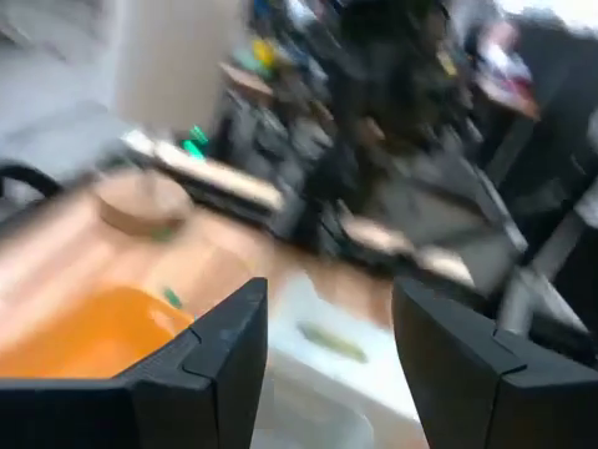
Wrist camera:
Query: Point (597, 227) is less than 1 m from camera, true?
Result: no
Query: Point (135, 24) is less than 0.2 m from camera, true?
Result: no
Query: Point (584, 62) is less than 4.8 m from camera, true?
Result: yes
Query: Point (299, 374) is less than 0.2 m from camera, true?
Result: no
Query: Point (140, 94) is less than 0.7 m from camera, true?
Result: yes
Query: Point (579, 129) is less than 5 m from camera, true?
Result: yes
